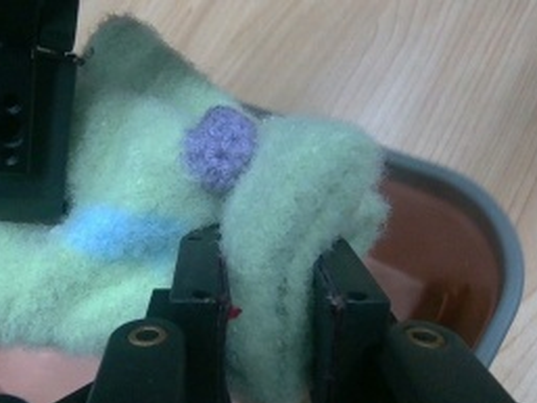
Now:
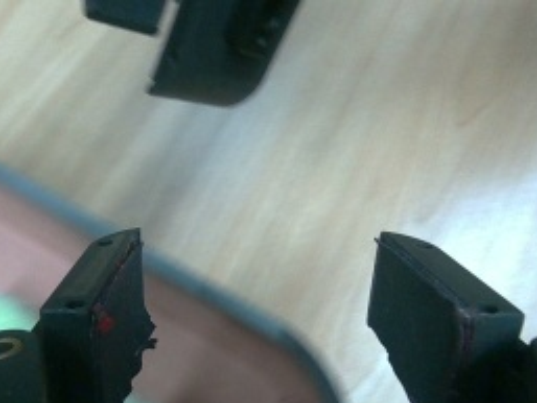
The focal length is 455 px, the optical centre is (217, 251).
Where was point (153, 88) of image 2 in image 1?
moved
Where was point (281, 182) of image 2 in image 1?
[434, 124]
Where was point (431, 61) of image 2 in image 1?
out of view
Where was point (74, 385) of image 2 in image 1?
on the gripper
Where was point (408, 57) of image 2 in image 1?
out of view
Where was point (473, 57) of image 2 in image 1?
out of view
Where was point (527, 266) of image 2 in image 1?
out of view
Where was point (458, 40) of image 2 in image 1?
out of view
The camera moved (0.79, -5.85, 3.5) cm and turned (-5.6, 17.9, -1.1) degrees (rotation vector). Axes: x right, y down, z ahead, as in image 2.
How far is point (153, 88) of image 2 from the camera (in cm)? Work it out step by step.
In image 1: it moved, so can't triangulate
Depth by eye ≈ 9.5 cm
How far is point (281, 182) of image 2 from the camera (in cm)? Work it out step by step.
In image 1: (434, 124)
Lens distortion: small
With the camera's turn undone = (434, 124) rotated by (5.6, -17.9, 1.1) degrees = (284, 91)
Parallax in y = 91 − 182 = -91 px
Pixels from centre = 91 − 251 = -160 px
Depth = (focal length × move down − pixels from centre × move ahead) / parallax = (455 × (-5.85) − (-160) × 3.5) / (-91) = (-2661.75 − (-560)) / (-91) = -2101.75 / (-91) = 23.1 cm
